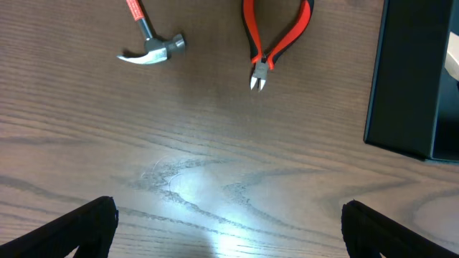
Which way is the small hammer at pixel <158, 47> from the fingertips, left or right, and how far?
7.0 centimetres left
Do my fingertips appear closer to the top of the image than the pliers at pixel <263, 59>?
no
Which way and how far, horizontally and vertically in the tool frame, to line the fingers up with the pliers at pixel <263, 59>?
3.3 centimetres right / 3.1 centimetres up
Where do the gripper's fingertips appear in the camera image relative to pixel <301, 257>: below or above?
above
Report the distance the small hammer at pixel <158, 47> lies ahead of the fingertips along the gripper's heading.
16.5 centimetres
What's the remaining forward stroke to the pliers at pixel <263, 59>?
17.4 centimetres
